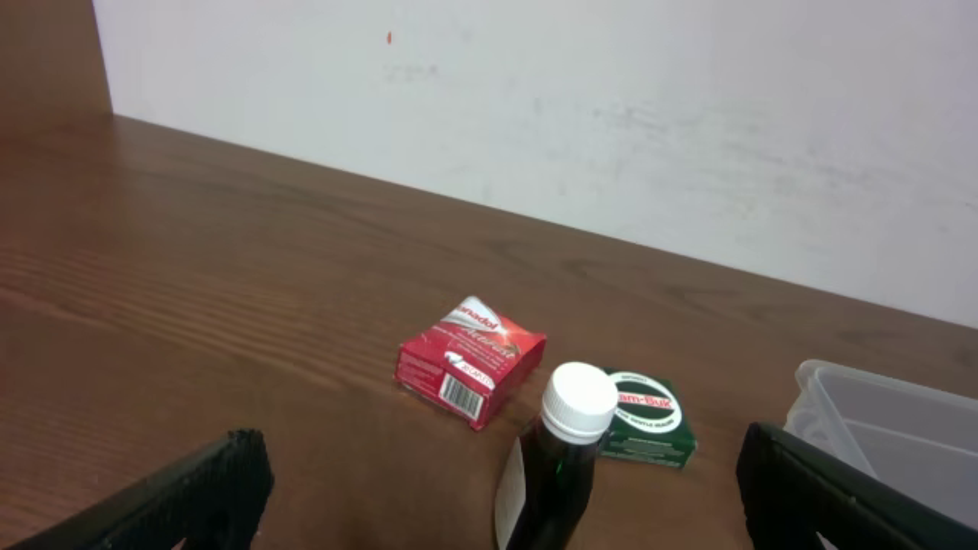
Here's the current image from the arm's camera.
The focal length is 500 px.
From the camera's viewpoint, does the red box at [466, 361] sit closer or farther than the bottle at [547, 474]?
farther

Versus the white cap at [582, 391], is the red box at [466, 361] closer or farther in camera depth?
farther

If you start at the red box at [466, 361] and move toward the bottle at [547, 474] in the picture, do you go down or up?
down

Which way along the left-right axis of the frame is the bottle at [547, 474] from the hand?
right

